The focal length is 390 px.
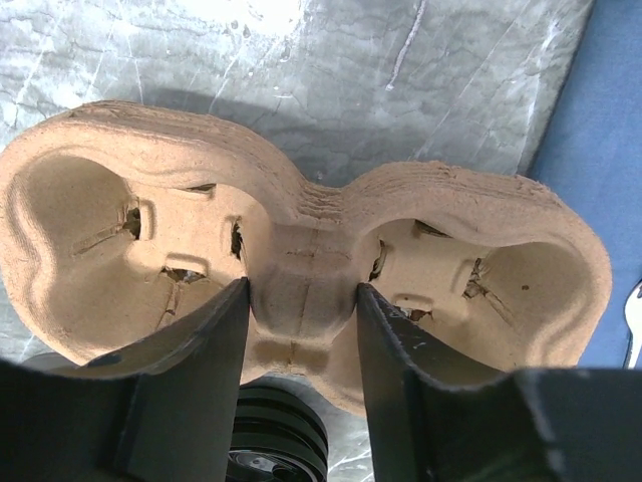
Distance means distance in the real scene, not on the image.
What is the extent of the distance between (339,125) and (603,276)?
0.384 ft

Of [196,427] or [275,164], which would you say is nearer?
[196,427]

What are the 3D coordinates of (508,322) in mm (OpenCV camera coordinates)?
(79, 33, 163)

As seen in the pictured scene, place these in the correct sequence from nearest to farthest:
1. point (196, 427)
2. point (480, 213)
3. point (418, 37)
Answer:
1. point (196, 427)
2. point (480, 213)
3. point (418, 37)

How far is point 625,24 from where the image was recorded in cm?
14.5

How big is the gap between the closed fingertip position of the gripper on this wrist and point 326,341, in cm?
2.2

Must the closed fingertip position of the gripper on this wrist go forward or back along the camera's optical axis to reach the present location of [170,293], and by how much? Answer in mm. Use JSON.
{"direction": "forward", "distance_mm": 26}

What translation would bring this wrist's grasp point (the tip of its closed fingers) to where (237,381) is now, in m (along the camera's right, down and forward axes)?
(-0.020, 0.026, -0.025)

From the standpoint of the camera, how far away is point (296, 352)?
6.18 inches

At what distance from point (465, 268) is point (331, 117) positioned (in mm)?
91

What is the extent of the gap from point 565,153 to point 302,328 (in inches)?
5.34

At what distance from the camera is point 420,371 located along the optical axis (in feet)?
0.23

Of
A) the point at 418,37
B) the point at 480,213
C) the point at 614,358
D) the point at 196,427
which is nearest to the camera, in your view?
the point at 196,427

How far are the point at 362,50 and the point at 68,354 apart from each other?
17.1 centimetres

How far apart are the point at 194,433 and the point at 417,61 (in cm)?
15.6

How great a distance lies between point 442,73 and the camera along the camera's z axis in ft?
0.54

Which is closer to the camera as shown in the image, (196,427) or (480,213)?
(196,427)

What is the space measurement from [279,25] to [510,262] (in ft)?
0.45

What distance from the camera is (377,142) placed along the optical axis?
17.9cm

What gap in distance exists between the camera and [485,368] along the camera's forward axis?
0.07 meters

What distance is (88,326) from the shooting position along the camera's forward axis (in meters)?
0.16

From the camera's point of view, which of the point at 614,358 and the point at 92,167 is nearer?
the point at 92,167

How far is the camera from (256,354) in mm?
158

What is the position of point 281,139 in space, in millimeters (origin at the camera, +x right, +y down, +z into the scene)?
(-18, -48, 180)

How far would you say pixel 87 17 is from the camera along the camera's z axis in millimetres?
158

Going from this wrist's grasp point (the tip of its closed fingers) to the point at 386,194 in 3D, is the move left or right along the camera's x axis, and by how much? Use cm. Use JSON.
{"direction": "right", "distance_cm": 2.7}

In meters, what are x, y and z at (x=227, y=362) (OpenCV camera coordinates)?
(-0.026, 0.034, 0.112)
